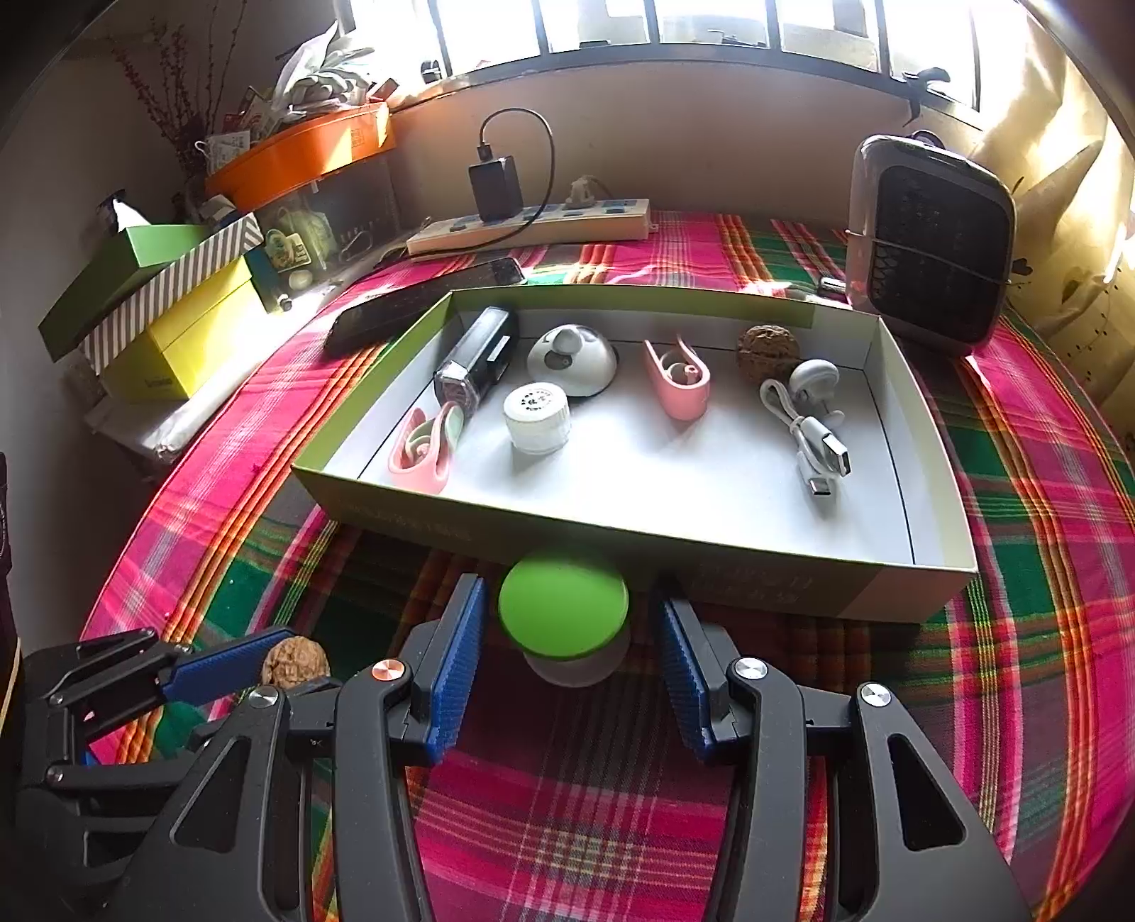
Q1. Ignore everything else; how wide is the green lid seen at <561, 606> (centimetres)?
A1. 3.3

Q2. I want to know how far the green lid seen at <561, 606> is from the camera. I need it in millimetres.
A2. 105

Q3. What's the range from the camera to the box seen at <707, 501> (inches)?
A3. 6.1

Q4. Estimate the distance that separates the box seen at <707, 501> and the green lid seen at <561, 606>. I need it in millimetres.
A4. 76

